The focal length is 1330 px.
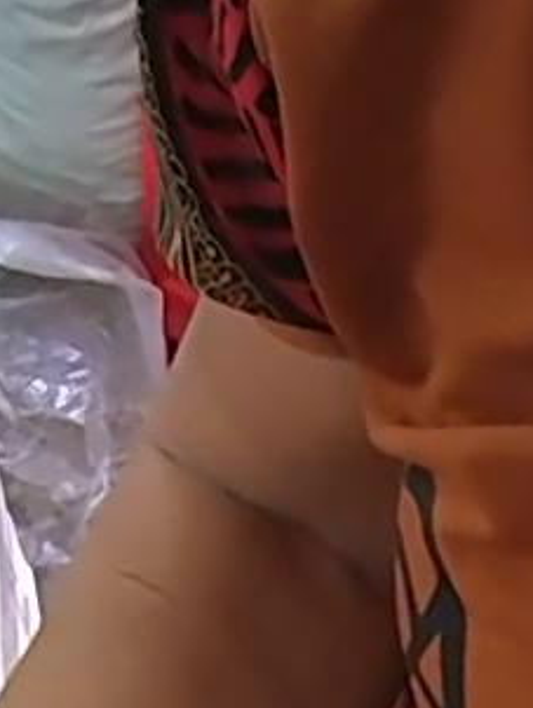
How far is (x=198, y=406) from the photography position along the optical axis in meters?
0.298

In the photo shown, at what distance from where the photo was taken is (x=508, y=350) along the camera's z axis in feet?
0.618

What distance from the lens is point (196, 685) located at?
0.978ft

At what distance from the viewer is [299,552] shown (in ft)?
1.041

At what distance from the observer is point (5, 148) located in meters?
1.358

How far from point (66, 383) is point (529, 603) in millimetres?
1054

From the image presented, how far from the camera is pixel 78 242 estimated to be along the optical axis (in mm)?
1239

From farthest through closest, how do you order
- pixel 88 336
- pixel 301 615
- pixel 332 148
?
pixel 88 336, pixel 301 615, pixel 332 148

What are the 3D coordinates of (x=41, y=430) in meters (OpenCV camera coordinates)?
(-0.204, 0.068, 1.210)

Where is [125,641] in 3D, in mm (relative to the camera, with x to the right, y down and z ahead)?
(-31, 63, 298)

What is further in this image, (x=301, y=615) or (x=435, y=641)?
(x=301, y=615)

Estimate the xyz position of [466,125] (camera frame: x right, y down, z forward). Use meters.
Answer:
(0.028, -0.032, 0.184)

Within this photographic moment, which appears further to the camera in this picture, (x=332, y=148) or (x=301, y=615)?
(x=301, y=615)

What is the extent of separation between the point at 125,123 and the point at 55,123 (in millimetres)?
86

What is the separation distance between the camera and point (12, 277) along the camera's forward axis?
122.9cm

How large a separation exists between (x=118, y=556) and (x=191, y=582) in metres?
0.020

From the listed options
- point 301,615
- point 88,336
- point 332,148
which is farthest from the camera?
point 88,336

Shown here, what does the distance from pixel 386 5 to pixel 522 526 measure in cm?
7.5

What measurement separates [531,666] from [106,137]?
4.190 ft

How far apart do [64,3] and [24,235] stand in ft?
0.903

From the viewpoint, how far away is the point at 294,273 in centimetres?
24.0

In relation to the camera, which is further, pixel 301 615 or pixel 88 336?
pixel 88 336

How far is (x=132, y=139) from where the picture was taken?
1.455 meters
